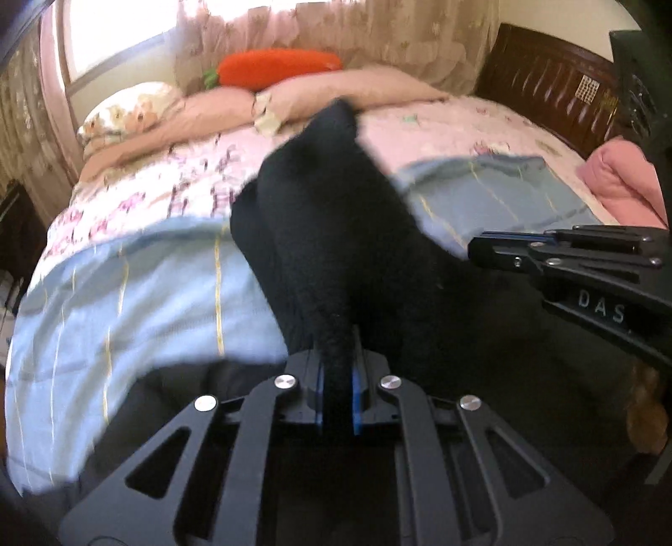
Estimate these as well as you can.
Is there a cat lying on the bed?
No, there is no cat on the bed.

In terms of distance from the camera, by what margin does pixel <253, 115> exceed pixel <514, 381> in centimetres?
By about 46.7cm.

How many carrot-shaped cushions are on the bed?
There is one carrot-shaped cushion.

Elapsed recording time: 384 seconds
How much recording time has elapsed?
384 seconds

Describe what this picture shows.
A black gripper holds up a dark, fuzzy piece of fabric in front of a bed with pink and blue bedding, pillows and a carrot-shaped cushion, with curtains and a window behind.

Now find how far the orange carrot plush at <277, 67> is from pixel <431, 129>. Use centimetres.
It's about 58.3cm.

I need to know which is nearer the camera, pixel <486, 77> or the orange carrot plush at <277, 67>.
It looks like the orange carrot plush at <277, 67> is nearer.

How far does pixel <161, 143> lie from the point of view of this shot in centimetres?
Roughly 55.8cm from the viewpoint.

